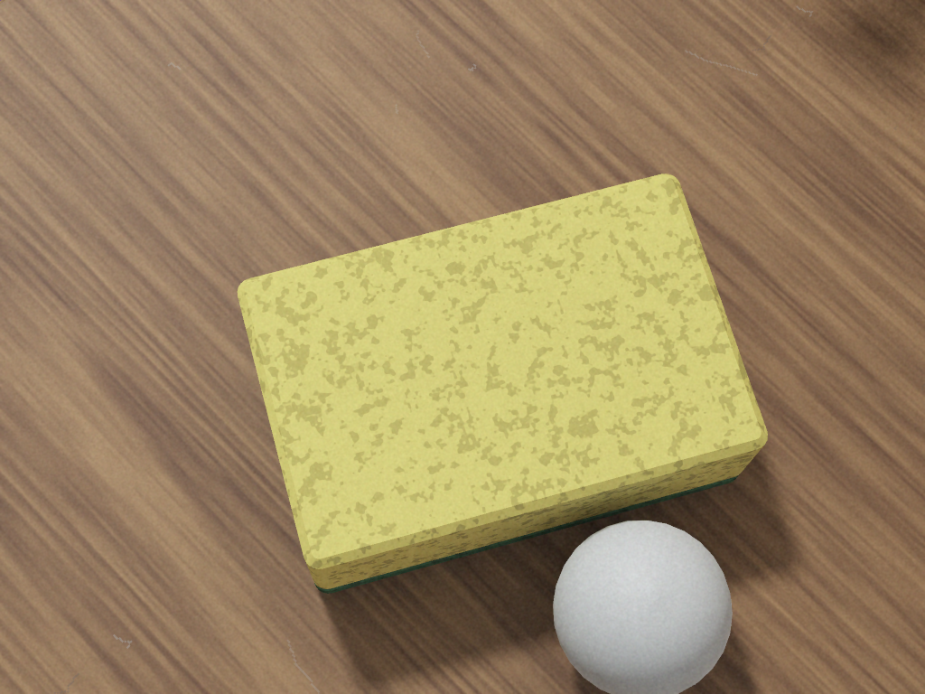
What is the depth value of point <561, 342>?
1: 24 cm
2: 38 cm

2

What is the depth value of the ball near <642, 609>?
1: 35 cm
2: 17 cm

1

What is the depth value of the sponge near <499, 380>?
1: 37 cm
2: 23 cm

1

What is the depth value of point <214, 654>?
1: 39 cm
2: 85 cm
3: 26 cm
4: 57 cm

1

What is the depth value of point <696, 293>?
1: 6 cm
2: 38 cm
3: 11 cm
4: 20 cm

2

